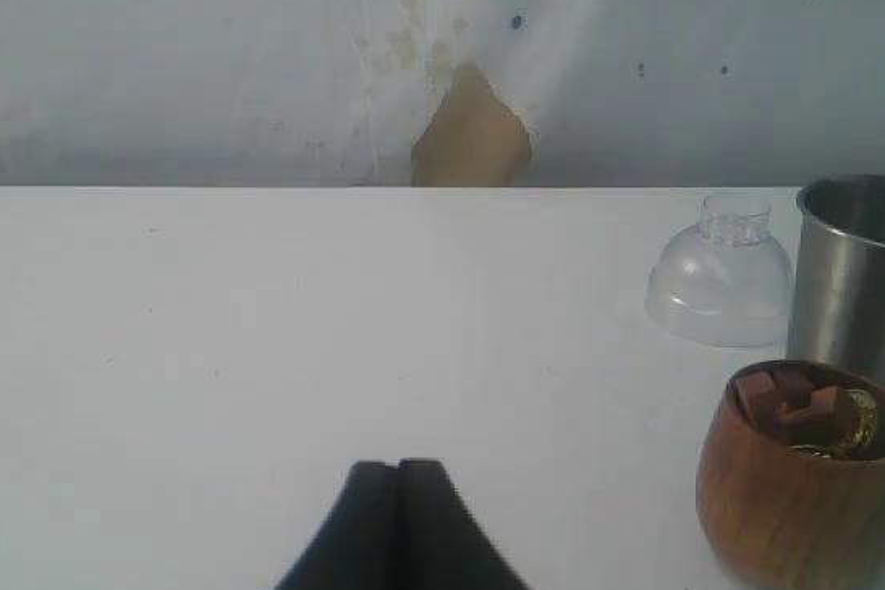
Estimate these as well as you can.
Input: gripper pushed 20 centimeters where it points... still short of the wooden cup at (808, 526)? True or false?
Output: False
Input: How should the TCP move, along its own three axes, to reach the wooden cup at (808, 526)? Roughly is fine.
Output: 6 inches to the right, 4 inches down, 6 inches forward
